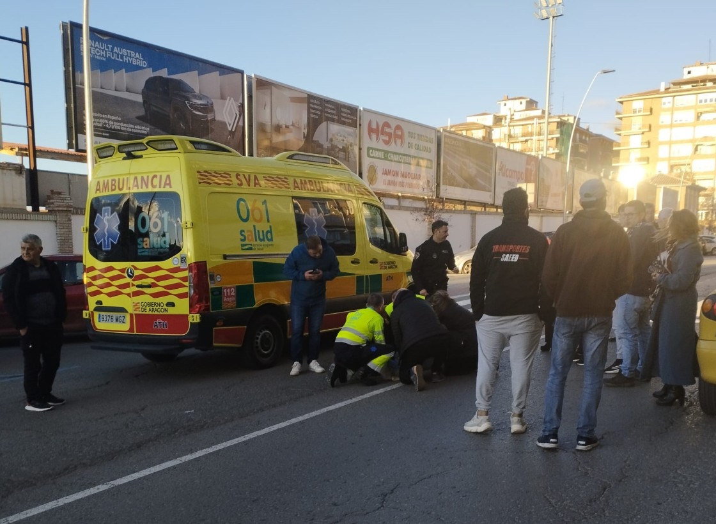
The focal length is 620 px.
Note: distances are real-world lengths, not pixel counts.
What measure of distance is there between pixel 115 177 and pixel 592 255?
5.50 m

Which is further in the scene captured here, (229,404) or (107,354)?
(107,354)

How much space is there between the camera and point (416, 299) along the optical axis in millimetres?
6465

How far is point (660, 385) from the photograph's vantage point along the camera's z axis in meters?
6.31

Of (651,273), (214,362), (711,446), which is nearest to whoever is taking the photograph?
(711,446)

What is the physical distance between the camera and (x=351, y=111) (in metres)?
27.0

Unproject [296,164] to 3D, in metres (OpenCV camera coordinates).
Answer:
(-0.84, -1.32, 8.37)

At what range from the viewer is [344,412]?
5.63m

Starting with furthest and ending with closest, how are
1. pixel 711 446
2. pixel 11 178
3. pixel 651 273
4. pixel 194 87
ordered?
pixel 194 87 > pixel 11 178 > pixel 651 273 > pixel 711 446

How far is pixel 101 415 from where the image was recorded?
18.9ft

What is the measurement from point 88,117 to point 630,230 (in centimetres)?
1279

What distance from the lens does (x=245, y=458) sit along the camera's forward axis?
449 cm

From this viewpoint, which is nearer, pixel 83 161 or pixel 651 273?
pixel 651 273

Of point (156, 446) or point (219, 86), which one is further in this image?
point (219, 86)

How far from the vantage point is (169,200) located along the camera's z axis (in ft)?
22.5

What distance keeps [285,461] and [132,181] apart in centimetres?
414

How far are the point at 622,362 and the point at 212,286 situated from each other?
4454mm

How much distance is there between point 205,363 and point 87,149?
27.9 feet

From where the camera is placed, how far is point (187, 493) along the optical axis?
3.87m

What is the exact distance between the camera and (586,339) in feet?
14.3

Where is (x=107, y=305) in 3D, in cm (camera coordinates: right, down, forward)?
(-293, 51, 723)

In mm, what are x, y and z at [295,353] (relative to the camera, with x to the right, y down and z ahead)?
(-733, 1079, 7266)

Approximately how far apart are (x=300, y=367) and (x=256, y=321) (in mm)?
807
